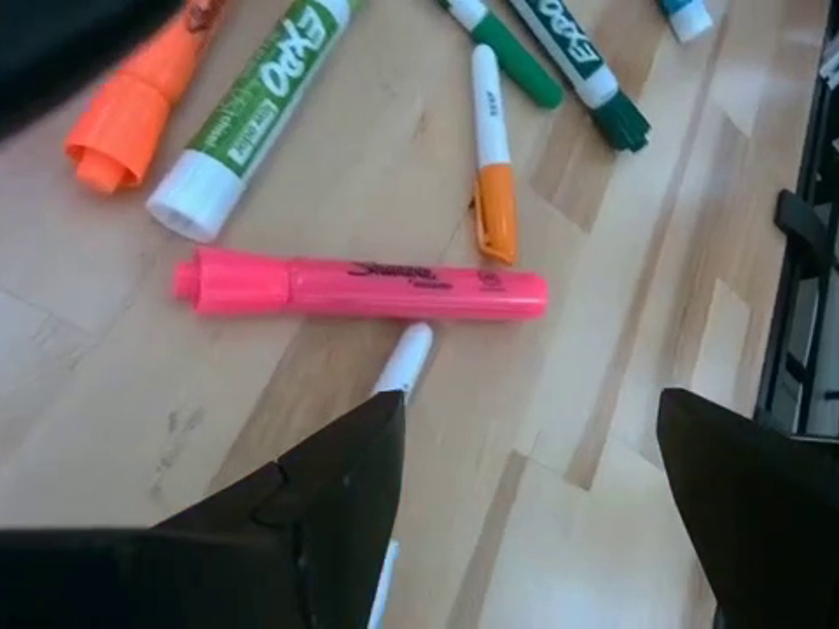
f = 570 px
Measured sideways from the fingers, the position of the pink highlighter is 1.9 inches left.
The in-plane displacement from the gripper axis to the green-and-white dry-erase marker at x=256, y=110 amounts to 2.9 inches left and 2.2 inches up.
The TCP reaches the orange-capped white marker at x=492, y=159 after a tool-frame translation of 0.3 inches left, 1.5 inches up and 4.9 inches forward.
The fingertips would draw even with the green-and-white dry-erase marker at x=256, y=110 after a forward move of 2.8 inches.
